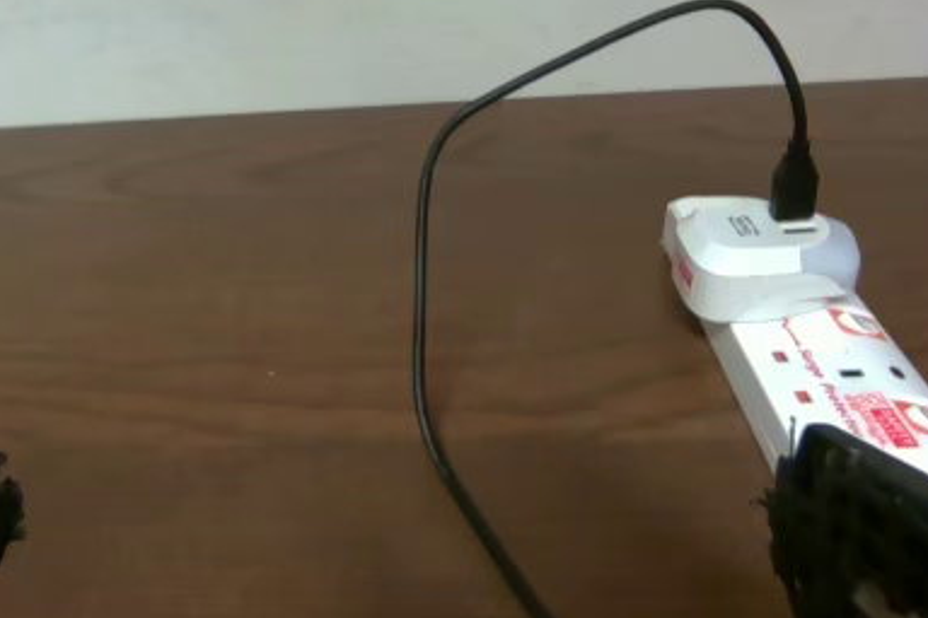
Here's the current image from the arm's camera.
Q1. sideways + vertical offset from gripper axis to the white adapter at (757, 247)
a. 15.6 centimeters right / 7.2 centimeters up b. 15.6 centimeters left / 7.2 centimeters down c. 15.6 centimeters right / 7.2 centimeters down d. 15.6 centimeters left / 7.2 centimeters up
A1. c

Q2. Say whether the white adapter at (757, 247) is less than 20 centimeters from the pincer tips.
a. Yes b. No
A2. b

